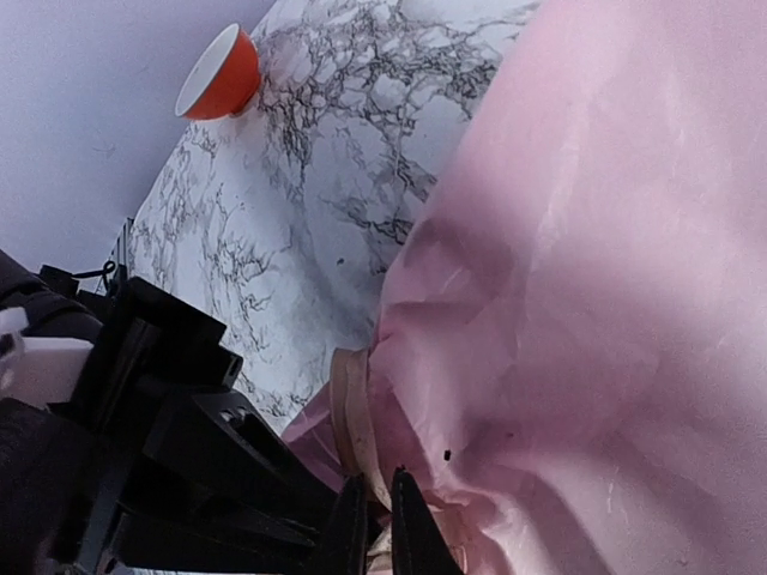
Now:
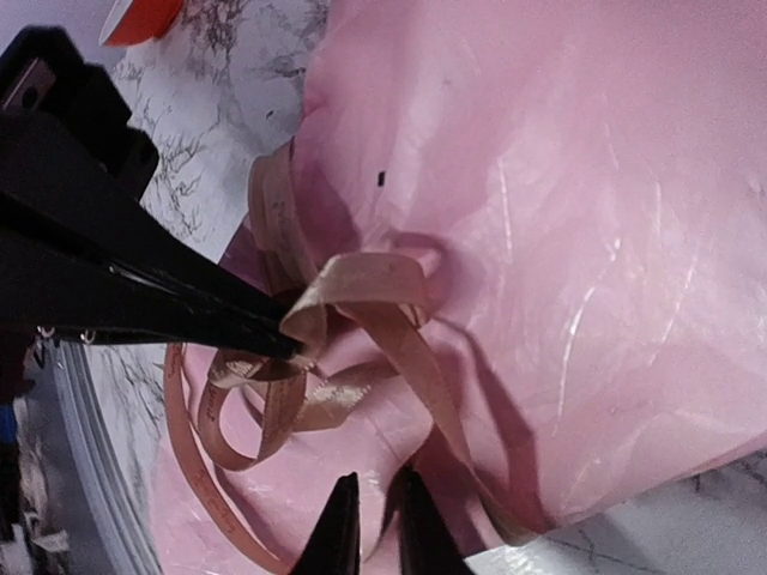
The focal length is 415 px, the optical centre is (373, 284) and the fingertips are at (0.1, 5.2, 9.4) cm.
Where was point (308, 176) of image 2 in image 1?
[382, 400]
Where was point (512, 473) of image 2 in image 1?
out of view
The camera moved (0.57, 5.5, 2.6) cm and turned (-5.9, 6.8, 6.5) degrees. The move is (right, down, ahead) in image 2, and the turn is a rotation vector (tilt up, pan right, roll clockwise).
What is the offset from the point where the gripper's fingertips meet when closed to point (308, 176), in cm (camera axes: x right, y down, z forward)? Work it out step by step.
In image 1: (382, 400)
Lens distortion: small
Without the rotation = (382, 400) rotated by (5.9, -6.8, -6.5) degrees = (343, 356)
Parallax in y = 356 - 176 = 180 px
Pixels from centre = 356 - 284 = 72 px
Depth = (focal length * move down - pixels from centre * move ahead) / parallax = (415 * 5.5 - 72 * 2.6) / 180 = (2282.5 - 187.2) / 180 = 2095.3 / 180 = 11.6 cm
Right of the camera = (x - centre x) * depth / focal length = (308 - 373) * 11.6 / 415 = -1.8 cm
Down from the camera = (y - centre y) * depth / focal length = (176 - 284) * 11.6 / 415 = -3.0 cm
Offset = (right, down, depth) - fingertips = (-1.8, -3.0, 11.6) - (0.1, 5.2, 9.4) = (-1.9, -8.2, 2.2) cm
Between the fingers? no
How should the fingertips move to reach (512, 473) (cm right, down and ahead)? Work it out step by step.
In image 1: out of view, so can't triangulate
Depth: about 7.8 cm
Right of the camera: about 2.9 cm
Down from the camera: about 4.0 cm
Offset = (right, down, depth) - fingertips = (2.9, 4.0, 7.8) - (0.1, 5.2, 9.4) = (2.8, -1.2, -1.6) cm
Between the fingers? maybe
